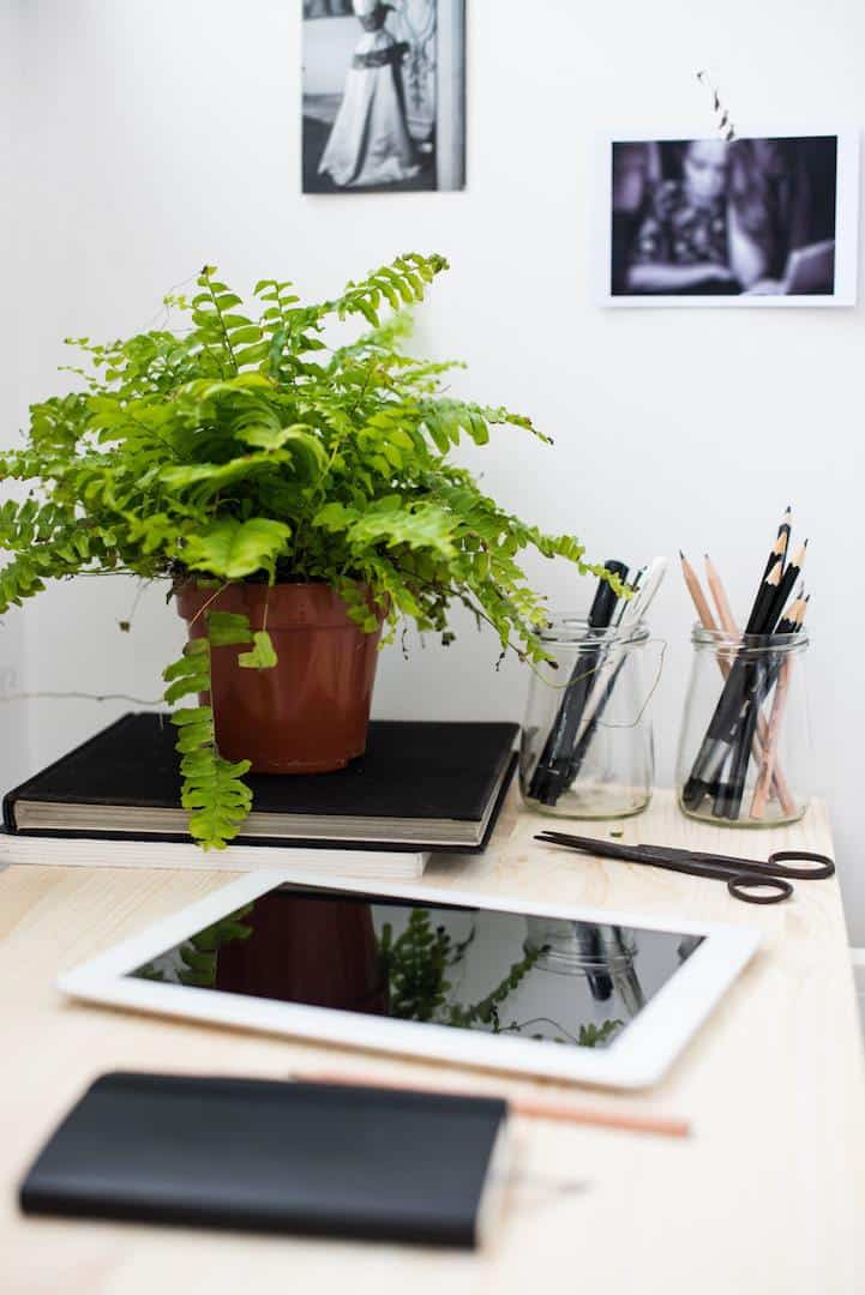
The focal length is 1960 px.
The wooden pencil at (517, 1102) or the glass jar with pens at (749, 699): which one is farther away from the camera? the glass jar with pens
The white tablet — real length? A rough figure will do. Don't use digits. twenty-six centimetres
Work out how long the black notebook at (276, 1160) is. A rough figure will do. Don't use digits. fifteen centimetres
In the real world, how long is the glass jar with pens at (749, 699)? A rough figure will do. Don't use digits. sixteen centimetres
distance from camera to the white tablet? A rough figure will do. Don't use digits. seventy-eight centimetres
